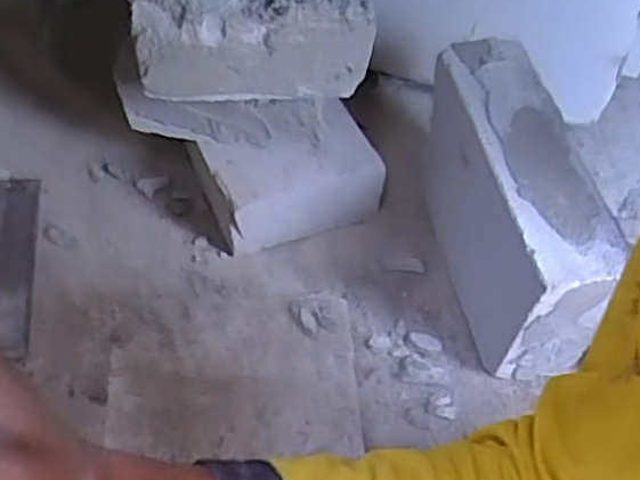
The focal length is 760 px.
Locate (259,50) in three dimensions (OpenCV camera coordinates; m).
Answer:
(-0.061, -0.190, 0.769)

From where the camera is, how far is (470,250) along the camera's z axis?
881 mm

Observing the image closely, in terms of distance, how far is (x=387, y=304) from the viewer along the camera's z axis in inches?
36.23

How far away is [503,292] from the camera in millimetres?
816

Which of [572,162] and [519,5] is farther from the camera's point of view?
[519,5]

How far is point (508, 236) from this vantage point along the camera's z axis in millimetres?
790

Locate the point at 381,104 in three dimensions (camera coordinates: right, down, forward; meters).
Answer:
(0.091, -0.201, 1.132)

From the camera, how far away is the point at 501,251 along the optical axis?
32.08 inches

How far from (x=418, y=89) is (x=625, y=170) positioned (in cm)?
31.5

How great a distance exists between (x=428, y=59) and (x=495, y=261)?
39.0 centimetres

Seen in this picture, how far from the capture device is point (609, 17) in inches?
40.37

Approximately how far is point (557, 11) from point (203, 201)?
54.3 centimetres

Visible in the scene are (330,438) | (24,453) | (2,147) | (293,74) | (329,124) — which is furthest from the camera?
(2,147)

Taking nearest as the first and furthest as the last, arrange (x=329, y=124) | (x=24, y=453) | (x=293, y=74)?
1. (x=24, y=453)
2. (x=293, y=74)
3. (x=329, y=124)

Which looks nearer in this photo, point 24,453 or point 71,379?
point 24,453

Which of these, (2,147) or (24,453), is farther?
(2,147)

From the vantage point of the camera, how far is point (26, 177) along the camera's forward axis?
98.8 centimetres

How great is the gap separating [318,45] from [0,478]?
0.62 metres

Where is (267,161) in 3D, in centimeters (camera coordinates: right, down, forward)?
(-6.2, -9.3, 90.2)

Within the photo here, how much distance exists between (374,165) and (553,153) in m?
0.22

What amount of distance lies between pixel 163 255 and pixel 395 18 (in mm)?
450

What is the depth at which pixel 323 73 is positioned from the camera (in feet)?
2.61

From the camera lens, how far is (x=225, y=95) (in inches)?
31.90
